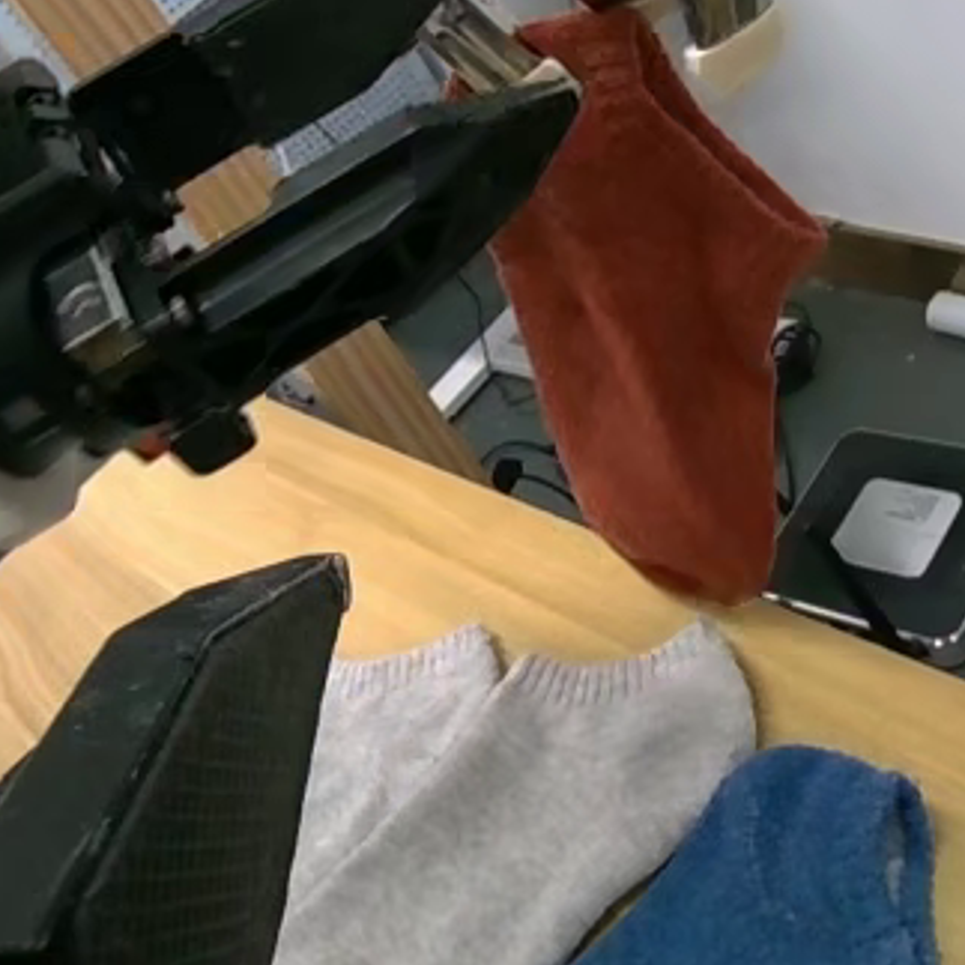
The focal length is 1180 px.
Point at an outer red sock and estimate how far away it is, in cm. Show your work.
Position in the image: (652, 261)
Edge pixels: (507, 283), (773, 320)
Size in the image = √((773 − 507)² + (320 − 283)²) = 269 px
Actual size ≈ 7.0 cm
Distance = focal length × actual size / size in the image = 1180 × 7.0 / 269 = 30.7 cm
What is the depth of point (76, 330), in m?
0.179
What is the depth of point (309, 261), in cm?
18.9
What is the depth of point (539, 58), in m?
0.232
